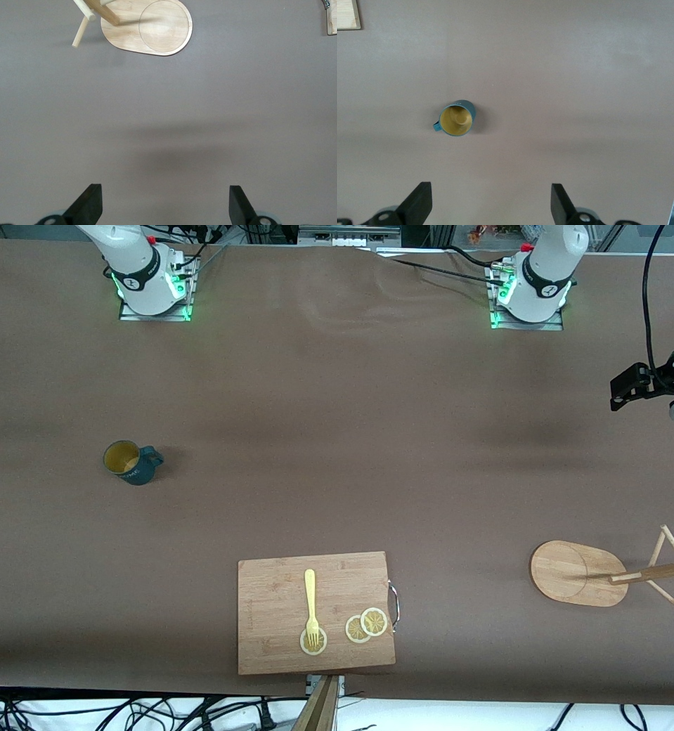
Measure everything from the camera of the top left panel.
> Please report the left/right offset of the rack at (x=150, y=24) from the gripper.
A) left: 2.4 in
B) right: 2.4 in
A)
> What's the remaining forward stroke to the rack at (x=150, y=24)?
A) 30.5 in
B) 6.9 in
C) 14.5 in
C)
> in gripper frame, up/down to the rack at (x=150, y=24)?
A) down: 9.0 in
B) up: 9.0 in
B)
